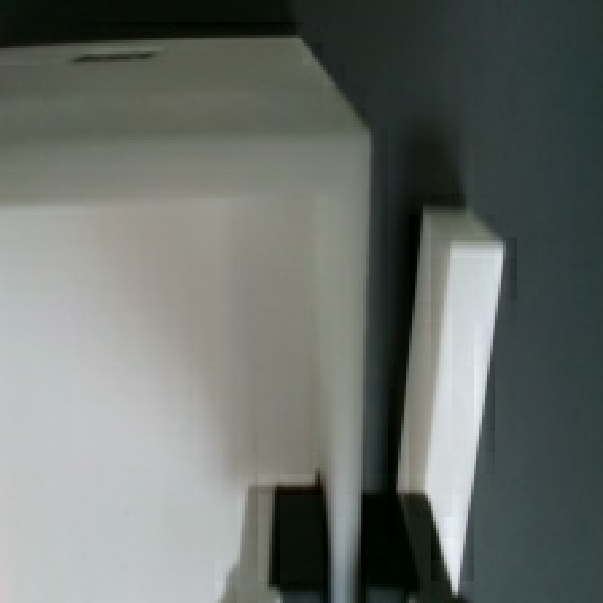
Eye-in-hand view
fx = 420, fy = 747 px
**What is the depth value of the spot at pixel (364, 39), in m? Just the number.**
0.167

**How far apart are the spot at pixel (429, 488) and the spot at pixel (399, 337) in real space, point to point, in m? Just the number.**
0.039

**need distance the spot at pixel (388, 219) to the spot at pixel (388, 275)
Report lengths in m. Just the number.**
0.015

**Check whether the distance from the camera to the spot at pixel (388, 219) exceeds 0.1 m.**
Yes

